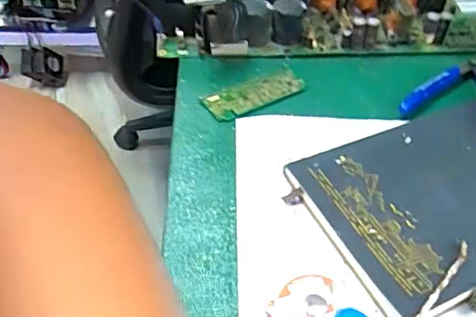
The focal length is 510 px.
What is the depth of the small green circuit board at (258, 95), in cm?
42.4
